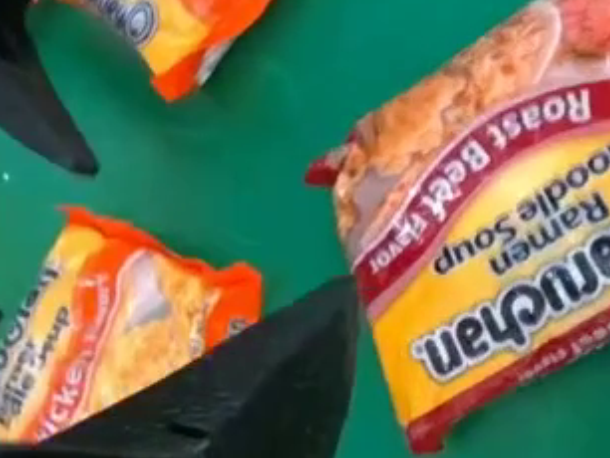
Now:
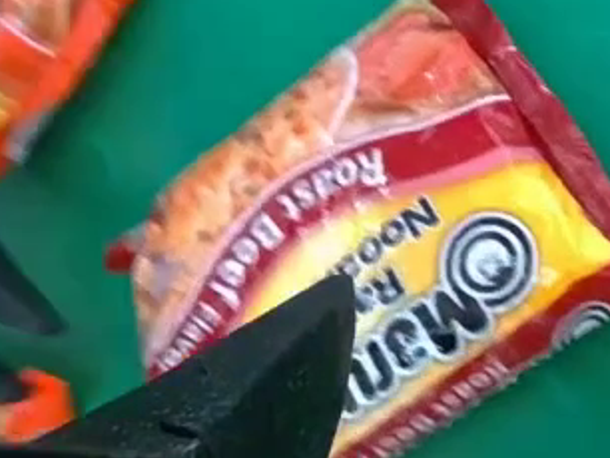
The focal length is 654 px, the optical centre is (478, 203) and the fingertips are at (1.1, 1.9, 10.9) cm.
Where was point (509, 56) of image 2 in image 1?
out of view
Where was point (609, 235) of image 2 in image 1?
out of view
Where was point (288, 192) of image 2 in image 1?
[498, 123]
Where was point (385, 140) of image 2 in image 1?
[593, 83]
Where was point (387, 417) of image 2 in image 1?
[589, 317]
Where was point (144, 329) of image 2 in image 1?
[349, 234]
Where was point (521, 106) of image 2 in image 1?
out of view
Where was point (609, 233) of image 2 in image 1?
out of view
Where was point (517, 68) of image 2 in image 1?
out of view
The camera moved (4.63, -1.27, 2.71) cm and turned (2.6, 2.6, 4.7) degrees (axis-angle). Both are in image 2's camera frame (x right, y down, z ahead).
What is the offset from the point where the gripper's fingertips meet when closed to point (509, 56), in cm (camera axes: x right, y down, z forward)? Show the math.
Same point in image 1: out of view, so can't triangulate
Estimated depth ≈ 17.7 cm
Right of the camera = (x − centre x) × depth ÷ focal length = (509 − 478) × 17.7 ÷ 654 = 0.8 cm
Down from the camera = (y − centre y) × depth ÷ focal length = (56 − 203) × 17.7 ÷ 654 = -4.0 cm
From the fingertips = (right, down, depth) − fingertips = (0.8, -4.0, 17.7) − (1.1, 1.9, 10.9) = (-0.3, -5.9, 6.8) cm
Is that point where the fingertips would close? no
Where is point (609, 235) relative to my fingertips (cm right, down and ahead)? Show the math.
Same point in image 1: out of view, so can't triangulate
Estimated depth ≈ 15.1 cm
Right of the camera = (x − centre x) × depth ÷ focal length = (609 − 478) × 15.1 ÷ 654 = 3.0 cm
Down from the camera = (y − centre y) × depth ÷ focal length = (235 − 203) × 15.1 ÷ 654 = 0.7 cm
From the fingertips = (right, down, depth) − fingertips = (3.0, 0.7, 15.1) − (1.1, 1.9, 10.9) = (1.9, -1.2, 4.2) cm
Is that point where the fingertips would close? no
